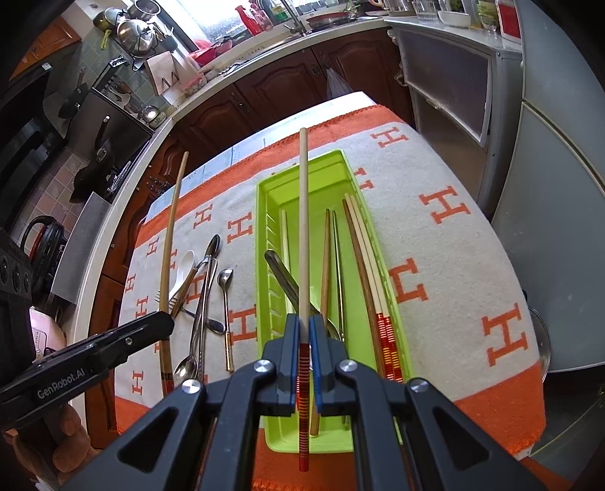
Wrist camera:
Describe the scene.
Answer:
A gripper holds a long pale stick with a red patterned end over a table in a kitchen. The table has a light cloth with orange H shapes, a green tray holding chopsticks, and a group of utensils to the left of the tray. Wooden cabinets, a counter and a sink area are in the background.
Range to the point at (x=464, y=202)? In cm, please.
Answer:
20.9 centimeters
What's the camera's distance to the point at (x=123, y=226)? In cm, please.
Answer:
55.2 centimeters
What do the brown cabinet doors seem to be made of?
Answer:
They seem to be made of wood.
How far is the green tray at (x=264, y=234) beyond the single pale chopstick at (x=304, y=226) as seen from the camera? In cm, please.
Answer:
11.4 centimeters
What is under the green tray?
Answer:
A light cloth with orange H shapes and orange borders is under it.
